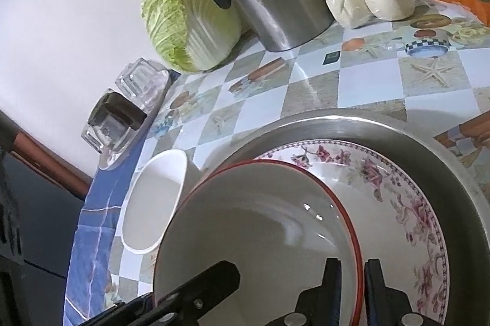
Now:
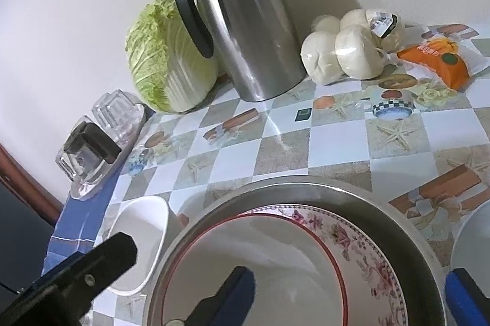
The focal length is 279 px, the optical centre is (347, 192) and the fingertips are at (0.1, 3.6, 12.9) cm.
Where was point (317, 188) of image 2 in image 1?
[344, 121]
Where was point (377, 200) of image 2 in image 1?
[412, 131]
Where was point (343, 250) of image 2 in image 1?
[375, 189]
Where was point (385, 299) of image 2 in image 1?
[423, 246]
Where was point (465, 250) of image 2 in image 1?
out of view
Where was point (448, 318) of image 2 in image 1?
out of view
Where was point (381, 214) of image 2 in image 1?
[418, 146]
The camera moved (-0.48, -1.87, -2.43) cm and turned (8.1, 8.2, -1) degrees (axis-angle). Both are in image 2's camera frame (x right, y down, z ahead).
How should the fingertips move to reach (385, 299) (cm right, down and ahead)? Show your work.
Same point in image 1: (423, 246)
Lens distortion: too large to triangulate
Depth by eye ≈ 16.4 cm
Right of the camera ≈ 2.4 cm
Down from the camera ≈ 6.7 cm
From the fingertips = (right, down, depth) − fingertips = (2.4, 6.7, 16.4) − (0.1, 3.6, 12.9) = (2.3, 3.1, 3.5) cm
Would the fingertips close on that exact spot? no
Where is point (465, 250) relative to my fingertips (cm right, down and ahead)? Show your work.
Same point in image 1: out of view, so can't triangulate
Depth by eye ≈ 17.4 cm
Right of the camera ≈ 8.0 cm
Down from the camera ≈ 3.9 cm
From the fingertips = (right, down, depth) − fingertips = (8.0, 3.9, 17.4) − (0.1, 3.6, 12.9) = (7.9, 0.3, 4.5) cm
Would the fingertips close on that exact spot? no
